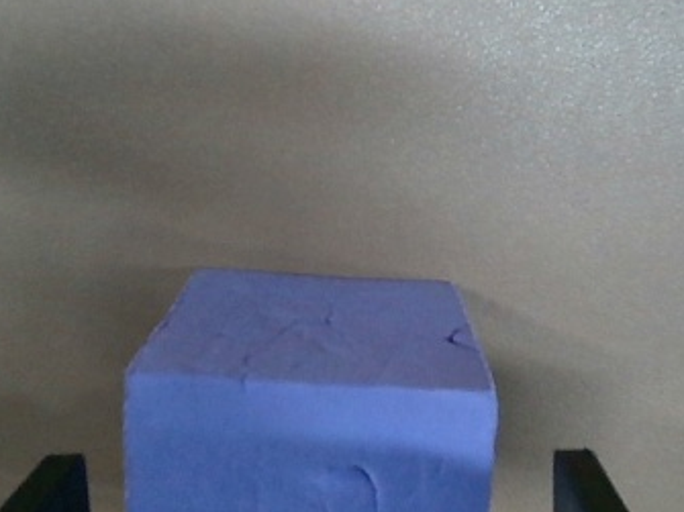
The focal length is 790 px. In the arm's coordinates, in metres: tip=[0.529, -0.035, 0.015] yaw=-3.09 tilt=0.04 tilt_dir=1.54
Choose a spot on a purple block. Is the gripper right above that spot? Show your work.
Purple block: pixel (313, 415)
Where the gripper would land: (322, 461)
Offset right in the picture: about 0.001 m
Offset up in the picture: about 0.029 m
Picture right, in the arm's axes = (cos(yaw), sin(yaw)) = (cos(-3.09), sin(-3.09)) = (-0.999, -0.052)
Picture up, in the arm's axes = (-sin(yaw), cos(yaw)) = (0.052, -0.999)
Move = offset right * picture right + offset up * picture up = 0.001 * (-0.999, -0.052) + 0.029 * (0.052, -0.999) = (0.001, -0.029) m
Target = tip + move = (0.529, -0.035) + (0.001, -0.029) = (0.530, -0.064) m
Distance to move = sqrt(0.001^2 + (-0.029)^2) = 0.029 m
Lined up (within 0.02 m)? 0.029 >= 0.02, so no
